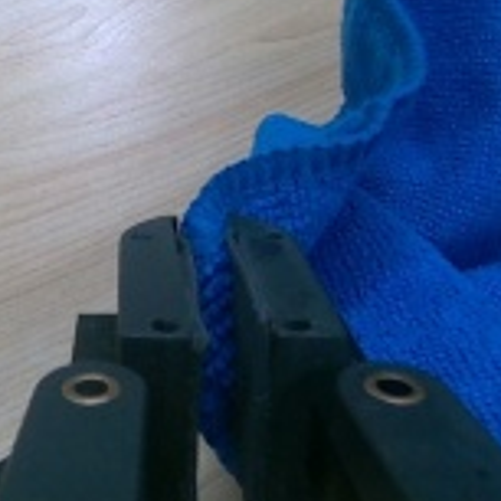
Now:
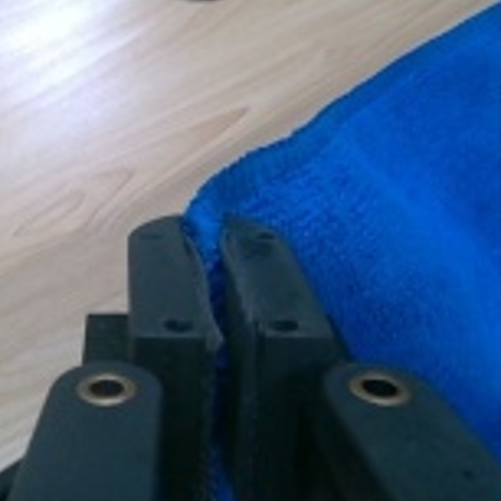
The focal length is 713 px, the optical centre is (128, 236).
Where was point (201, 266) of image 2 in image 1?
on the gripper
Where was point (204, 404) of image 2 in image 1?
on the gripper
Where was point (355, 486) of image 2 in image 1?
on the gripper
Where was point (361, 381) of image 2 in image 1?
on the gripper
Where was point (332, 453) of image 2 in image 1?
on the gripper
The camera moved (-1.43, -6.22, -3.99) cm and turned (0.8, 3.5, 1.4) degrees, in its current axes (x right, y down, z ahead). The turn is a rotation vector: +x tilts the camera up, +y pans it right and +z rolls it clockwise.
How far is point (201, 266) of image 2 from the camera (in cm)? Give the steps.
In image 1: it moves with the camera, so can't triangulate
Estimated depth ≈ 10.9 cm
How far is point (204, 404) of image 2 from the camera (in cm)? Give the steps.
In image 1: it moves with the camera, so can't triangulate
Estimated depth ≈ 8.3 cm
